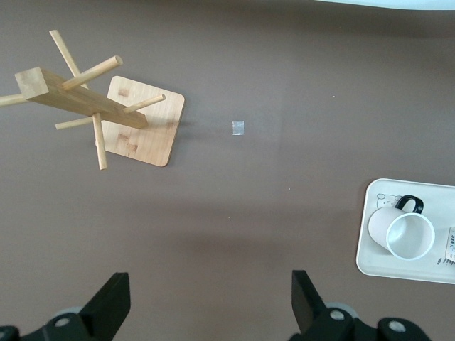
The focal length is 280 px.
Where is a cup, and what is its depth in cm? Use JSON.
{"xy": [402, 232], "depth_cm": 61.2}
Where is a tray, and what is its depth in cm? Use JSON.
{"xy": [375, 261], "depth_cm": 61.4}
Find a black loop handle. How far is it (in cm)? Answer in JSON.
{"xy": [419, 204], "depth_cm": 55.5}
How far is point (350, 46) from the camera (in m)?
0.581
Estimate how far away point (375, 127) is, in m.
0.595
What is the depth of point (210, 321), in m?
0.627
